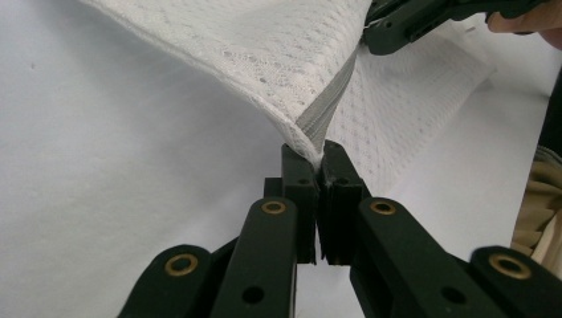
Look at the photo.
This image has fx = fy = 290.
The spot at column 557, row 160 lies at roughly 10 inches from the camera.
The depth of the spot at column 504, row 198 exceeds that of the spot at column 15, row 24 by 4 inches.
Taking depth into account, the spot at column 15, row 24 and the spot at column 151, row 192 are 3 inches apart.
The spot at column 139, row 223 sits 4 inches from the camera.
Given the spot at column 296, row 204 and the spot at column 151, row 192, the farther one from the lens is the spot at column 151, row 192.
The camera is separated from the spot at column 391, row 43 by 6 inches.
